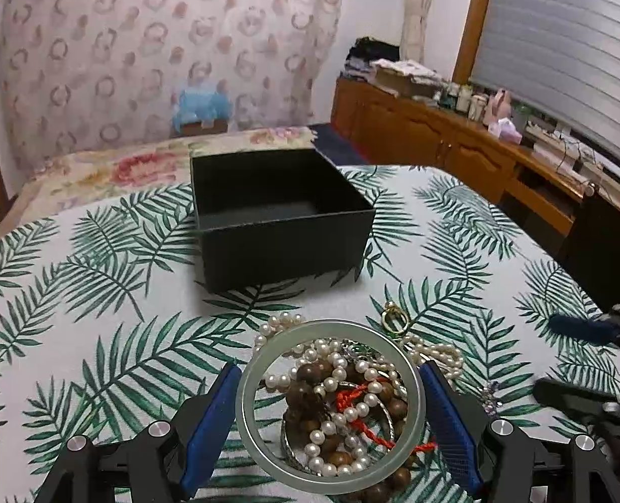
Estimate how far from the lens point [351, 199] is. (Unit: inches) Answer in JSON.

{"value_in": 9.9}

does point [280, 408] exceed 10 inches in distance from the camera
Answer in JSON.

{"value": false}

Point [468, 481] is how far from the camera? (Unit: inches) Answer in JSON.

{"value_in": 2.1}

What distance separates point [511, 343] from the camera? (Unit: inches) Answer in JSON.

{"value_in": 8.2}

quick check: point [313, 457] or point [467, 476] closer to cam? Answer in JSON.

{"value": "point [467, 476]"}

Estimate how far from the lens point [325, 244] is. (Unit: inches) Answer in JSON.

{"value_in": 8.9}

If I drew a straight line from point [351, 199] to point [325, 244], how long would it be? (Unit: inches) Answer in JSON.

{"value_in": 2.0}

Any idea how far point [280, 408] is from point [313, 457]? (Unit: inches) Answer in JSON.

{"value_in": 1.5}

